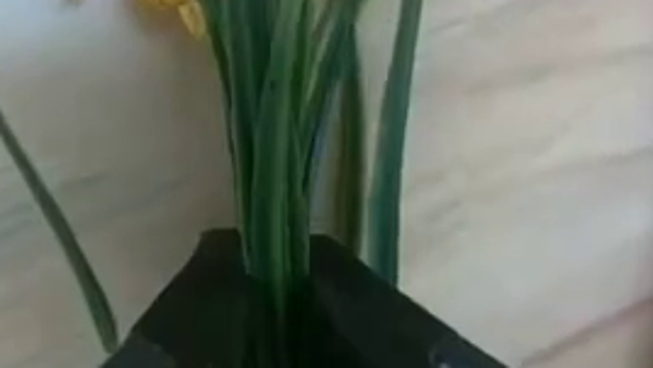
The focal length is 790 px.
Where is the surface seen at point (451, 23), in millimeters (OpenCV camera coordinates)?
(19, -25, 123)

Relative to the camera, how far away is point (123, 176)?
109 millimetres

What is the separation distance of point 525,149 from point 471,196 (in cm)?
1.2

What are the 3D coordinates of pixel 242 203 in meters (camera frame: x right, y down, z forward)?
(-0.011, 0.002, 0.102)

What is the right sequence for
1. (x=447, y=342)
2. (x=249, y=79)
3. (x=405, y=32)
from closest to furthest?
(x=447, y=342) → (x=249, y=79) → (x=405, y=32)

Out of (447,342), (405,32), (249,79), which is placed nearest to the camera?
(447,342)

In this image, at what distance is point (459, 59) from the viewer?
0.12 meters

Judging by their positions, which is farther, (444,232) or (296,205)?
(444,232)

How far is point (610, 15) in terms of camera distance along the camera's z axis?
133 millimetres

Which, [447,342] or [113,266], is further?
[113,266]

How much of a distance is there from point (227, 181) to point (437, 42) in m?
0.04

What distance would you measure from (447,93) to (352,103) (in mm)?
16

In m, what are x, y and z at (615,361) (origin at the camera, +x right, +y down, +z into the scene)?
(0.046, 0.029, 0.140)

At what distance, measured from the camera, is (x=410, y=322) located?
8.0 cm

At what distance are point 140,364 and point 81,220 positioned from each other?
0.149 ft

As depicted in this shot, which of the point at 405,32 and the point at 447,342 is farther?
the point at 405,32

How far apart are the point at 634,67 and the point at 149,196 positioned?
8.1cm

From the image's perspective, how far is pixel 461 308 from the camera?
0.13 m

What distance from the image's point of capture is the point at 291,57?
10.0 cm

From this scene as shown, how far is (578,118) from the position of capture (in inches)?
5.23

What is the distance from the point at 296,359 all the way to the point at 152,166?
0.04 metres

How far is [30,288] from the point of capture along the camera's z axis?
0.348ft

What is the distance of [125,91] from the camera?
0.11 meters
